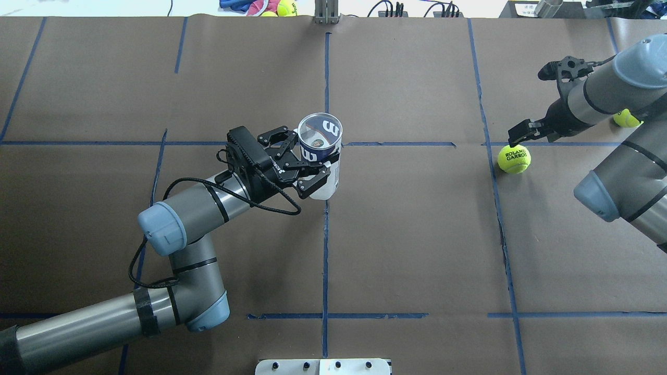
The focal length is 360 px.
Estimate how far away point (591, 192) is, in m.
0.566
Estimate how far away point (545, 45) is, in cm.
101.6
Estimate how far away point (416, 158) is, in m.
0.890
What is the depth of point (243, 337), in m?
0.739
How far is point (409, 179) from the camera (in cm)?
86.5
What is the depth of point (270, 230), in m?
0.821
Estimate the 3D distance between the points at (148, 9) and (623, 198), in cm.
135.3
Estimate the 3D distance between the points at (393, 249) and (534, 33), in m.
0.749
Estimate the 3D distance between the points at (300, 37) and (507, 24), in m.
0.585
